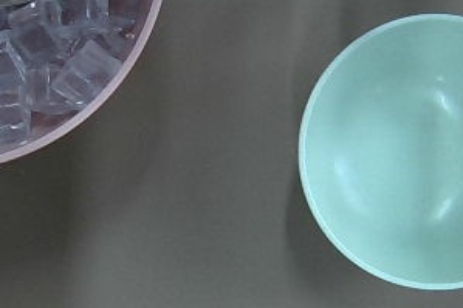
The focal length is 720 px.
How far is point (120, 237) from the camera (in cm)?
40.2
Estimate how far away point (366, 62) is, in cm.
36.9
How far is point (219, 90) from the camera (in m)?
0.40
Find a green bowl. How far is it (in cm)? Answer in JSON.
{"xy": [437, 138], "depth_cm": 39.9}
